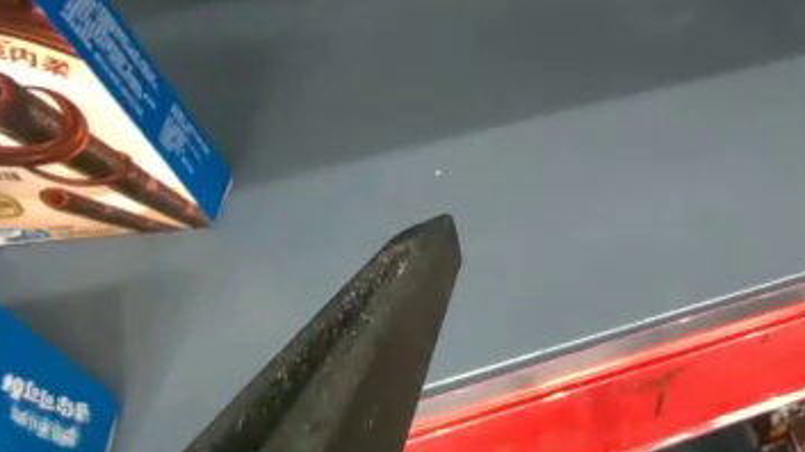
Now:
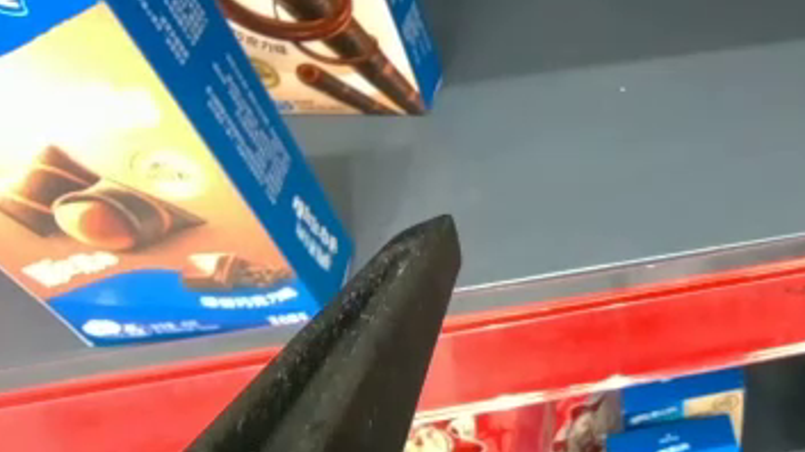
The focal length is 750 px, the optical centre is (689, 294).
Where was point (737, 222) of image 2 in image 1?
[564, 319]
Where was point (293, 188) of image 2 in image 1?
[0, 367]
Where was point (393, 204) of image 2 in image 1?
[172, 345]
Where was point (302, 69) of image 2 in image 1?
[46, 194]
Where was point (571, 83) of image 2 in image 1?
[378, 171]
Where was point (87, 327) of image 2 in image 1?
out of view
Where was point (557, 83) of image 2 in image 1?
[363, 172]
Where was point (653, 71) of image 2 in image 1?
[470, 148]
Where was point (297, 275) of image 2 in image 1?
out of view
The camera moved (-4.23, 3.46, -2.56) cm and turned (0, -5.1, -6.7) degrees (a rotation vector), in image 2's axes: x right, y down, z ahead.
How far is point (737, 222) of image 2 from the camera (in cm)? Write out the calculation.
In image 1: (564, 319)
Lens distortion: small
Corrected for the turn = (564, 319) rotated by (0, 5.1, 6.7) degrees = (630, 308)
Disparity in x = 630 − 737 = -107 px
Pixels from centre = 630 − 689 = -59 px
Depth = (focal length × move right − pixels from centre × move ahead) ÷ disparity = (750 × (-4.23) − (-59) × (-2.56)) ÷ (-107) = (-3172.5 − 151.04) ÷ (-107) = -3323.54 ÷ (-107) = 31.1 cm
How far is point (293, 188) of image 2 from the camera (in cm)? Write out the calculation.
In image 1: (0, 367)
Lens distortion: too large to triangulate
Depth ≈ 25.2 cm
